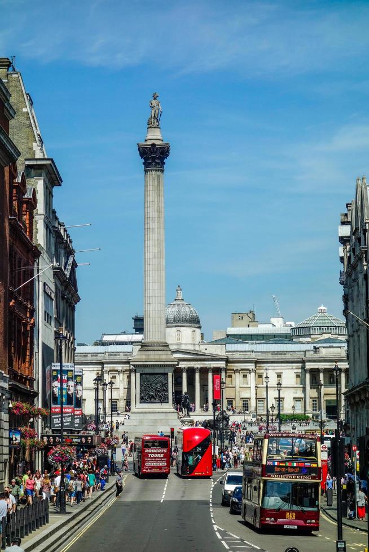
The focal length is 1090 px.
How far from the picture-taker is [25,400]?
222 feet

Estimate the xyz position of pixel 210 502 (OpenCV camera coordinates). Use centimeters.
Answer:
(150, 1295, 6197)

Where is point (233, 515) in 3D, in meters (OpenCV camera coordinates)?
(2.45, 12.02, 54.50)

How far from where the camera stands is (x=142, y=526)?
46531 millimetres

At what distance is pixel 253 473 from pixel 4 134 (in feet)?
60.7

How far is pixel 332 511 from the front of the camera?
190ft

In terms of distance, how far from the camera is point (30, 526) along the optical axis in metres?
40.8

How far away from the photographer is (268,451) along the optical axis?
43.1m

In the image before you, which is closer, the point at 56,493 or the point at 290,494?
the point at 290,494

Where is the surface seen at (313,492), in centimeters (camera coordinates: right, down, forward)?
(515, 861, 4322)

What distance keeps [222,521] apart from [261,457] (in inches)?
300

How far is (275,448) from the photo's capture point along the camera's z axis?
43000mm

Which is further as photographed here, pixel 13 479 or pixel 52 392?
pixel 52 392

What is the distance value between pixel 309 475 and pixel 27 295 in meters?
29.5

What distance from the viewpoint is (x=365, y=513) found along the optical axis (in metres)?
54.1

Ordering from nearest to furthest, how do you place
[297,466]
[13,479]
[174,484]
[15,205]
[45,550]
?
[45,550] → [297,466] → [13,479] → [15,205] → [174,484]

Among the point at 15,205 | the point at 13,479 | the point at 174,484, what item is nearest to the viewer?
the point at 13,479

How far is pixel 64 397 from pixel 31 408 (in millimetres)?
10386

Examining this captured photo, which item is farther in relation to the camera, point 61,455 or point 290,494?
point 61,455

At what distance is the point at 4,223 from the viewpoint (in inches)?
2042

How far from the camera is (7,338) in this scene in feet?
176

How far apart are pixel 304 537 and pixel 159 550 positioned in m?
8.69

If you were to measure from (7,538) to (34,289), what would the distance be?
39.8 m
